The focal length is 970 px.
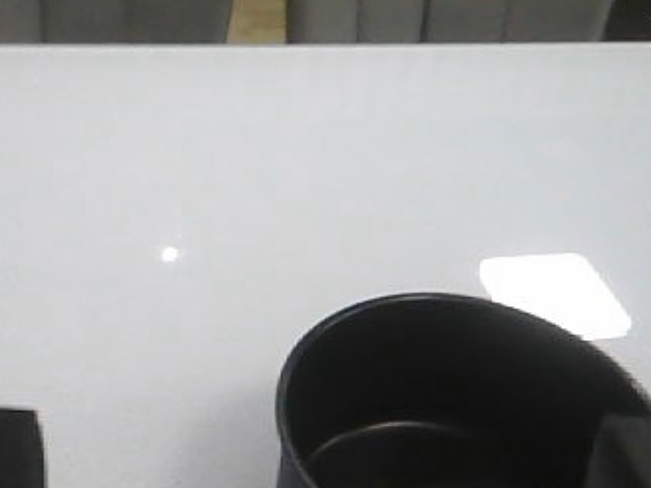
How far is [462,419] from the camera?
50.7 centimetres

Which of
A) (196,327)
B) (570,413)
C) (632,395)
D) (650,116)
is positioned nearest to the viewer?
(632,395)

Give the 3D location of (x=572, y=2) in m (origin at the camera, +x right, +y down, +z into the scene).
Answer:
(0.339, -0.331, 1.357)

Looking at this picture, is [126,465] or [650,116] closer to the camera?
[126,465]

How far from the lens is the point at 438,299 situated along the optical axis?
1.554 ft

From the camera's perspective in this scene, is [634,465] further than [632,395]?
No

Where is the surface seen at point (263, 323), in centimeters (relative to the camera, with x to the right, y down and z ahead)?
(-3.7, 4.7, 58.0)

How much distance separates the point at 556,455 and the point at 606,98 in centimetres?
50.9

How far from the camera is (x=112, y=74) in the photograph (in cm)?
82.4

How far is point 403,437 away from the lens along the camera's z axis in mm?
508

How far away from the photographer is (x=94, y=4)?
1.293 meters

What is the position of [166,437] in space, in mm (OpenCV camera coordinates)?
(-81, 98, 495)

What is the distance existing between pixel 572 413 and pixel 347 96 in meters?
0.446

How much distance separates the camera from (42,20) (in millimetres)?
1312

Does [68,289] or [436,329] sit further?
[68,289]

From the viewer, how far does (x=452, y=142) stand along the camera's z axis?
2.614 ft

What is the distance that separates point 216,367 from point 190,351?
0.020 metres

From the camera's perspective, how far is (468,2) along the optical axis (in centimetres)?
139.4

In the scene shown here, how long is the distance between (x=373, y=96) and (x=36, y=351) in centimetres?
41.6

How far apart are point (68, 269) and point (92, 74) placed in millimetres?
272

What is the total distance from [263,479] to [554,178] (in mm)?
396

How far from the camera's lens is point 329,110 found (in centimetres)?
82.0

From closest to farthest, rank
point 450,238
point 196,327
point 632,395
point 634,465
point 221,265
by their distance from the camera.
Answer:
1. point 634,465
2. point 632,395
3. point 196,327
4. point 221,265
5. point 450,238
